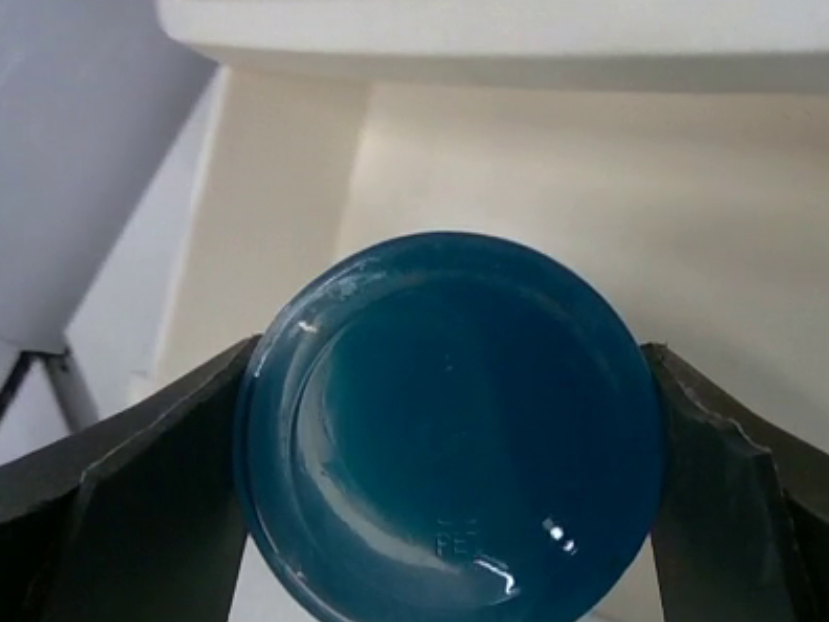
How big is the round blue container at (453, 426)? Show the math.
True span ≈ 6.2 cm
Edges: (320, 276), (576, 618)
Apparent span = √((576 - 320)² + (618 - 276)²) = 427 px
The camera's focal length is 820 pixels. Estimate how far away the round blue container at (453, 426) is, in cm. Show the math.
Depth = focal length × true span / apparent span = 820 × 6.2 / 427 = 11.9 cm
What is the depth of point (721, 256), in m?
0.237
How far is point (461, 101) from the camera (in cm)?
31.1
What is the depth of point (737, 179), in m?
0.238
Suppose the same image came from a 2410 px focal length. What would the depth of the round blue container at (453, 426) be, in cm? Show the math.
Depth = focal length × true span / apparent span = 2410 × 6.2 / 427 = 35.0 cm
